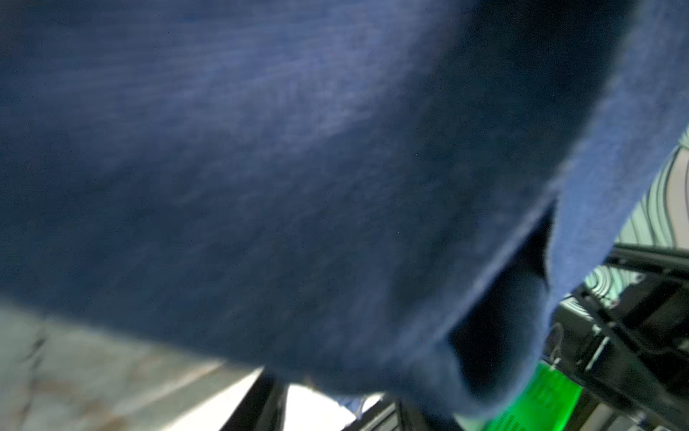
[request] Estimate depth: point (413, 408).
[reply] 7.0 centimetres
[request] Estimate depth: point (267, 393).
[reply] 7.1 centimetres
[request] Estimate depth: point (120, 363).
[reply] 6.4 centimetres
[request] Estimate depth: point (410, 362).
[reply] 8.4 centimetres
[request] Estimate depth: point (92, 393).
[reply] 6.2 centimetres
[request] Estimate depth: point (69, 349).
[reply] 5.6 centimetres
